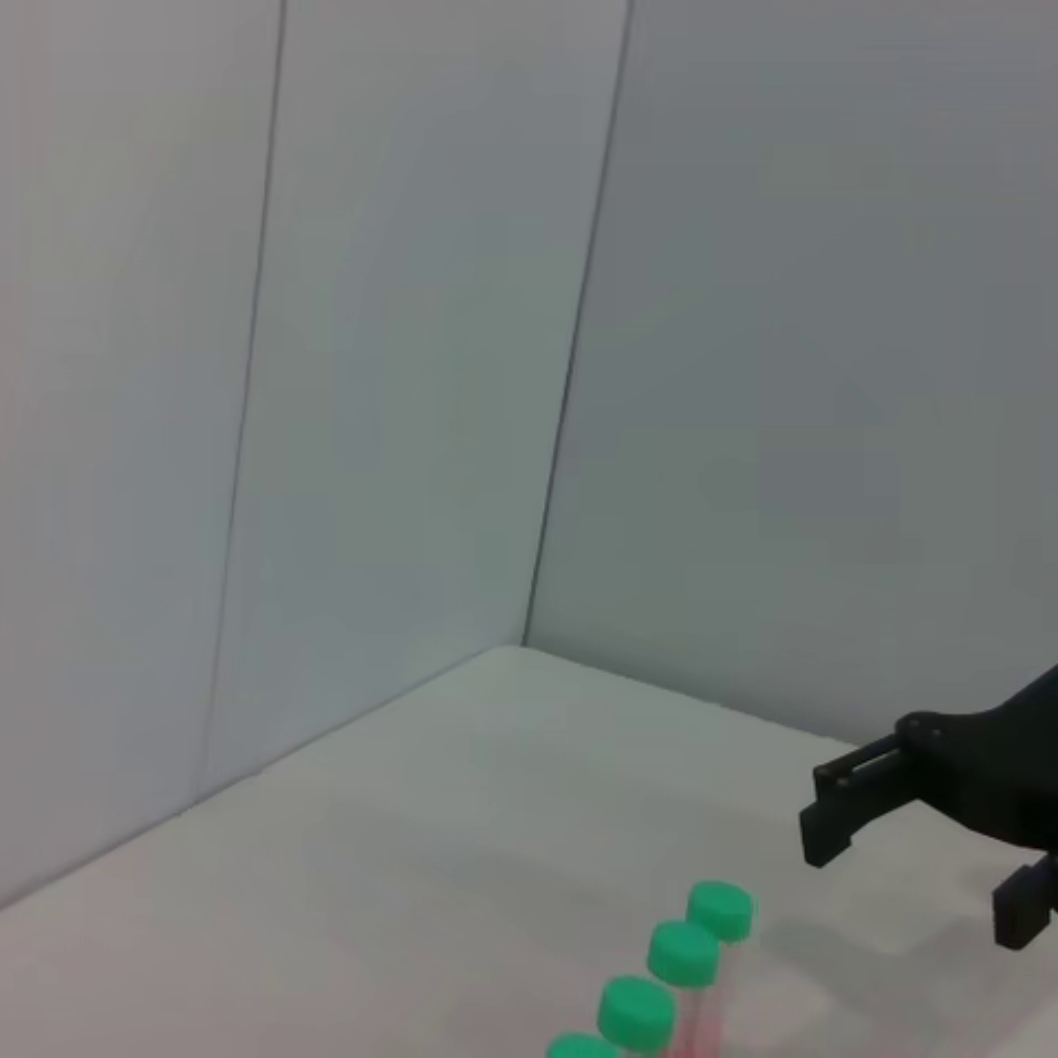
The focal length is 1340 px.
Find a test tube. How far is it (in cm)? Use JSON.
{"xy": [638, 1008], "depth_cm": 36.5}
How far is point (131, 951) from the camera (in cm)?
55.1
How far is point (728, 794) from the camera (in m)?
0.789
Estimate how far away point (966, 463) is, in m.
0.872
